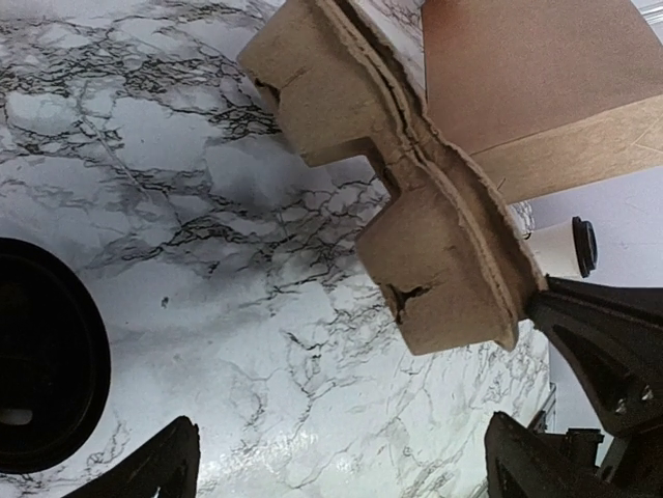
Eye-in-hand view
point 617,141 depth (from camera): 9.2 inches
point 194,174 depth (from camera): 6.8 inches
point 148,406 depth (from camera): 5.5 inches
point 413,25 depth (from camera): 15.5 inches
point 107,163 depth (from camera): 5.5 inches
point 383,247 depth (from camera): 5.9 inches
